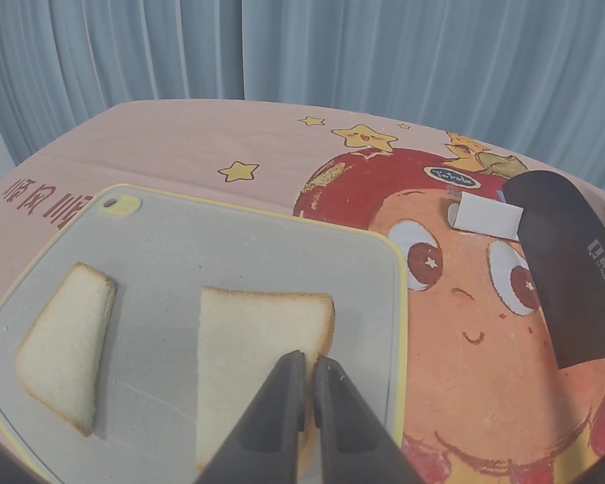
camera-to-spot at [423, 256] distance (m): 0.153
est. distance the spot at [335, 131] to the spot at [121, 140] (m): 0.292
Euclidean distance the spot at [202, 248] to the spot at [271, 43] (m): 0.857
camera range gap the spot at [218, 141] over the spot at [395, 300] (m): 0.134
